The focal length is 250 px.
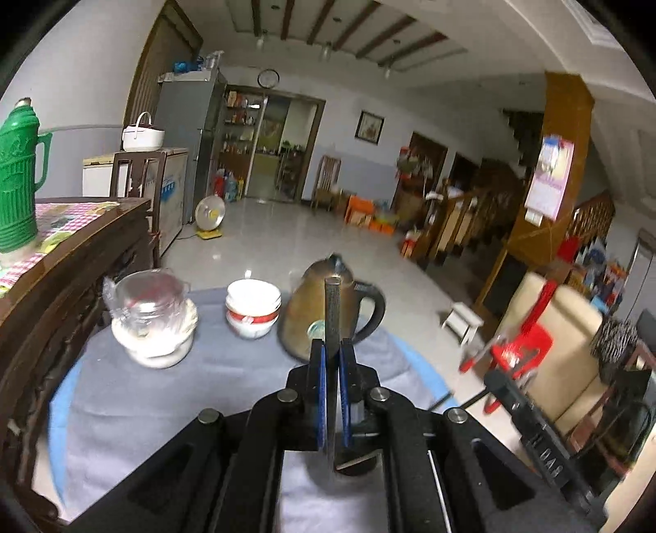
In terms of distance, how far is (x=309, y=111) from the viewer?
3.875 meters

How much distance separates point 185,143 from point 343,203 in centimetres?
290.5

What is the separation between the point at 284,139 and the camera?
4.141 meters

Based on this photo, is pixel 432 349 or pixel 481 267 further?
pixel 481 267

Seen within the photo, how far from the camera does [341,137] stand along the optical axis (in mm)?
4006

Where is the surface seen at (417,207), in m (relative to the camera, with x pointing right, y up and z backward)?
(1.722, 1.403, -4.442)

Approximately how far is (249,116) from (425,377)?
4664mm

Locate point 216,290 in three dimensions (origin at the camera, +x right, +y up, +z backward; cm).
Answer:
(-31.3, -2.6, -66.2)

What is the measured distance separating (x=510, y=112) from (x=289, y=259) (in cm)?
446.6

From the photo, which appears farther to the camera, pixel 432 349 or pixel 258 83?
pixel 258 83

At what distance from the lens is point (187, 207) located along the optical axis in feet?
7.838

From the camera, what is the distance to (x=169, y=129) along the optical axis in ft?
6.227

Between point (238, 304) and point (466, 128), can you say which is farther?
point (466, 128)

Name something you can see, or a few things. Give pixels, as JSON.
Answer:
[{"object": "kettle", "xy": [319, 316]}]

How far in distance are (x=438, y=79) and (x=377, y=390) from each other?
4.395 meters

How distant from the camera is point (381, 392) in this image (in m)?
0.084

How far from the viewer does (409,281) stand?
264.5cm

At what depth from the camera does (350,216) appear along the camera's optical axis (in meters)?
4.178
